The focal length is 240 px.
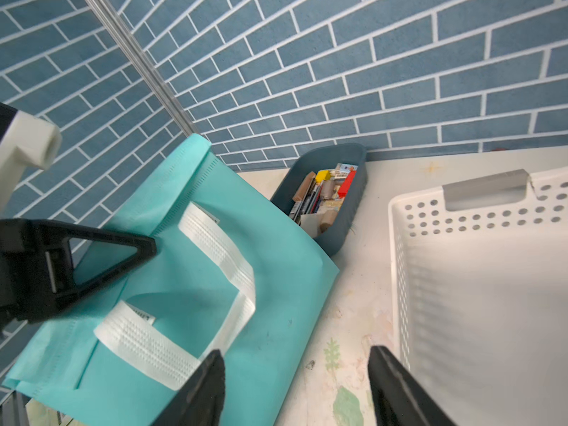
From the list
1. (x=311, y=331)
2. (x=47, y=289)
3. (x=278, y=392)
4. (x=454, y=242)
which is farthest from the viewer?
(x=454, y=242)

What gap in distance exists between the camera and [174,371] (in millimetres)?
189

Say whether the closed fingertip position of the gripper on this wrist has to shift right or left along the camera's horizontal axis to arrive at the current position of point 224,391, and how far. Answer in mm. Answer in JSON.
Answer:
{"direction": "left", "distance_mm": 27}

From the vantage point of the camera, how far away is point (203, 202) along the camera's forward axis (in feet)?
0.727

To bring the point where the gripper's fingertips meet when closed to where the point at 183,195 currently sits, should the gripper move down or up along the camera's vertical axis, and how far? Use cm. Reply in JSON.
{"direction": "up", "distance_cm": 6.7}

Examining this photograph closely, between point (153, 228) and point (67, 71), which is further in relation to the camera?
point (67, 71)

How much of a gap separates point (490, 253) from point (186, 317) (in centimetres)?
36.1

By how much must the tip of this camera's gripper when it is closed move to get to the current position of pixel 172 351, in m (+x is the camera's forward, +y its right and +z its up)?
(0.099, -0.093, -0.050)

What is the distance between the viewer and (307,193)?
520mm

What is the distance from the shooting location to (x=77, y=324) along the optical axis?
186mm

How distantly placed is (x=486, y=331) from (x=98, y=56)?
0.964 metres

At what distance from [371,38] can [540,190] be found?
0.324 meters

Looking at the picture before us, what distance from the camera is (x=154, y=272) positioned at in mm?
202

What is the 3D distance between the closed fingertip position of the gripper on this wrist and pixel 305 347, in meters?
0.231

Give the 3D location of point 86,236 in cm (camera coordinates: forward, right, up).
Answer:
(17.0, -13.7, -1.5)

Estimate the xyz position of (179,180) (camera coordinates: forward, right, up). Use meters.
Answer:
(0.208, -0.089, 0.025)

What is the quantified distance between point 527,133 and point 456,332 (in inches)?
13.16

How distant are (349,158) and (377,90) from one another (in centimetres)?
13.2

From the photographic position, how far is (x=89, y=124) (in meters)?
0.653

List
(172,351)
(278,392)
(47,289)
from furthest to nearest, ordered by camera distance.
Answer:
(278,392), (172,351), (47,289)

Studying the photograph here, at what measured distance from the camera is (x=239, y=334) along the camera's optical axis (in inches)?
9.39

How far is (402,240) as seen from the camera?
0.346 m

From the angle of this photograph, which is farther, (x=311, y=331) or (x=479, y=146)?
(x=479, y=146)

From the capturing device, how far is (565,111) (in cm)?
33.2

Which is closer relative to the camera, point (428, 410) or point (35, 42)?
point (428, 410)

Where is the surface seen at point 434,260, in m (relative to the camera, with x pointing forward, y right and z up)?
(0.323, 0.209, -0.062)

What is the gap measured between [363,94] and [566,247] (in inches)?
14.79
